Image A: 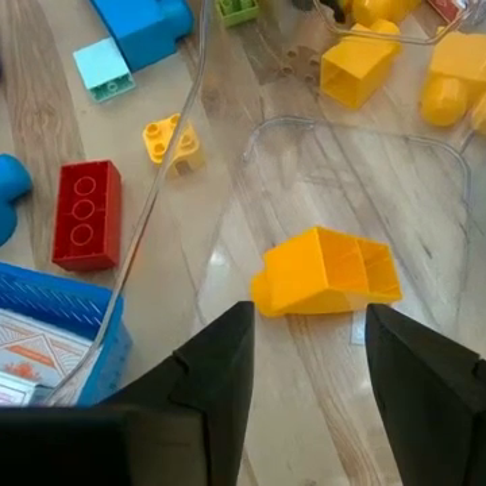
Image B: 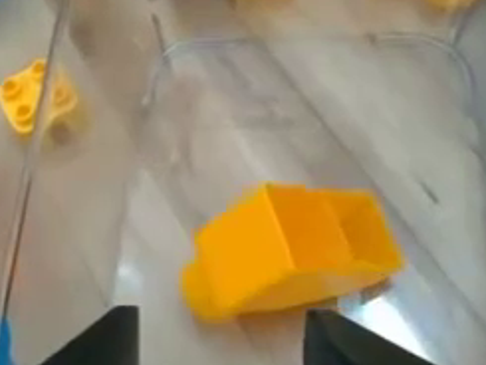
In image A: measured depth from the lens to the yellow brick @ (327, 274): 199 millimetres
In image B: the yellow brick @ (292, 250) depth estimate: 206 millimetres
